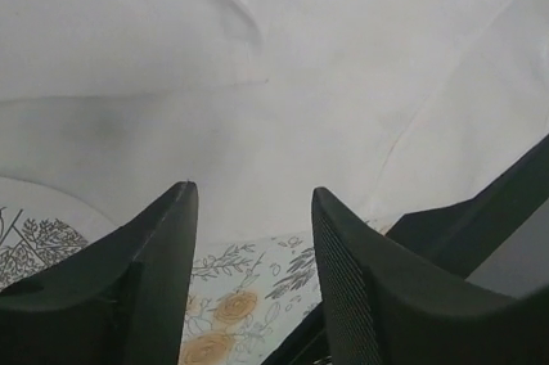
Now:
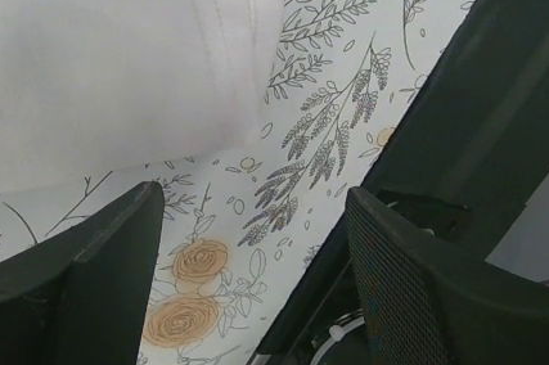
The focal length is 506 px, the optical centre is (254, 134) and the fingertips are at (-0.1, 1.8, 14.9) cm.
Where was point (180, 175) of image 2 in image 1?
[247, 244]
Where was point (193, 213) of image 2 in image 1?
[245, 272]
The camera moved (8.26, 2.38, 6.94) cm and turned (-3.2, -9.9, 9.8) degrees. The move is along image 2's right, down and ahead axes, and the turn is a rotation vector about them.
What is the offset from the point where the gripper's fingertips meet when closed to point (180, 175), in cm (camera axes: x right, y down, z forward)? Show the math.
In image 1: (247, 244)
Lens distortion: small
Corrected for the turn = (247, 244) rotated by (3.2, 9.9, -9.8) degrees = (351, 208)
Disparity in x = 351 - 180 = 171 px
Pixels from centre = 351 - 254 = 97 px
Depth = (focal length * move right - pixels from centre * move ahead) / disparity = (506 * 8.26 - 97 * 6.94) / 171 = (4179.56 - 673.18) / 171 = 3506.38 / 171 = 20.5 cm
Right of the camera = (x - centre x) * depth / focal length = (180 - 254) * 20.5 / 506 = -3.0 cm
Down from the camera = (y - centre y) * depth / focal length = (175 - 134) * 20.5 / 506 = 1.7 cm
From the fingertips = (right, down, depth) - fingertips = (-3.0, 1.7, 20.5) - (-0.1, 1.8, 14.9) = (-2.9, -0.1, 5.6) cm
Between the fingers? no
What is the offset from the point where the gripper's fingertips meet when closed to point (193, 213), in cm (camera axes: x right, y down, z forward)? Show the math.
In image 1: (245, 272)
Lens distortion: small
Corrected for the turn = (245, 272) rotated by (3.2, 9.9, -9.8) degrees = (354, 236)
Disparity in x = 354 - 193 = 161 px
Pixels from centre = 354 - 254 = 100 px
Depth = (focal length * move right - pixels from centre * move ahead) / disparity = (506 * 8.26 - 100 * 6.94) / 161 = (4179.56 - 694) / 161 = 3485.56 / 161 = 21.6 cm
Right of the camera = (x - centre x) * depth / focal length = (193 - 254) * 21.6 / 506 = -2.6 cm
Down from the camera = (y - centre y) * depth / focal length = (213 - 134) * 21.6 / 506 = 3.4 cm
From the fingertips = (right, down, depth) - fingertips = (-2.6, 3.4, 21.6) - (-0.1, 1.8, 14.9) = (-2.5, 1.6, 6.7) cm
Between the fingers? no
